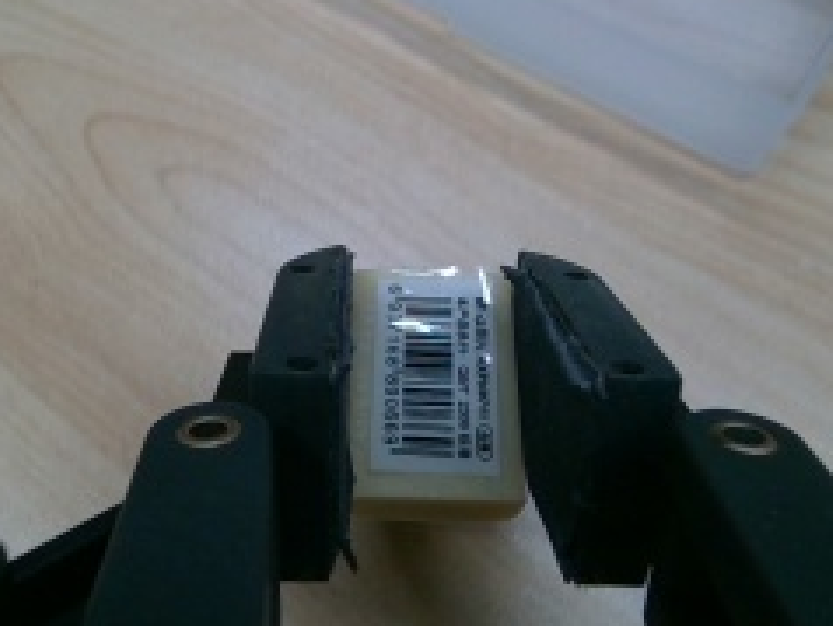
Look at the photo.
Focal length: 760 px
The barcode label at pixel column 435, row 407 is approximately 1.4 centimetres in width.
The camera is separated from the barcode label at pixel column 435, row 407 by 9.2 centimetres.
